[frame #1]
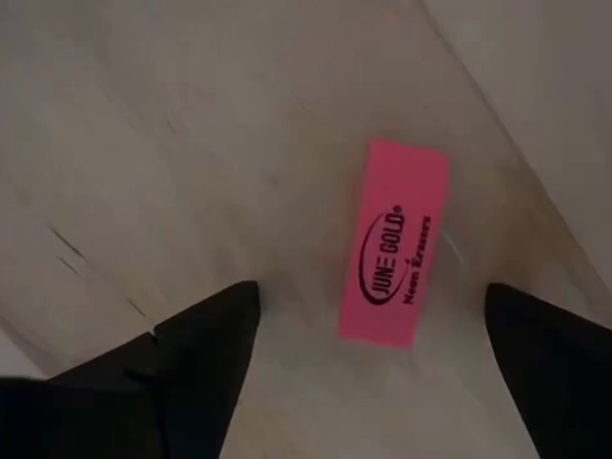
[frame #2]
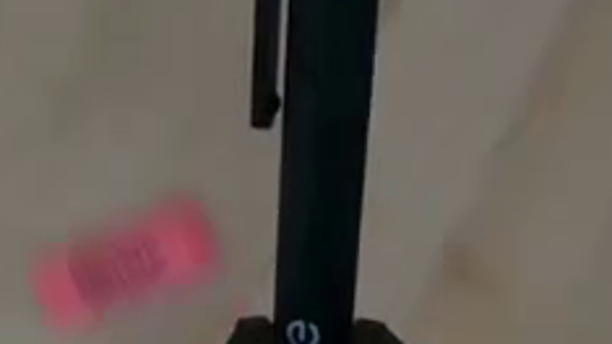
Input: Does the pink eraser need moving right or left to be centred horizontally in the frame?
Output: right
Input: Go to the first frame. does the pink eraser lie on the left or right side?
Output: right
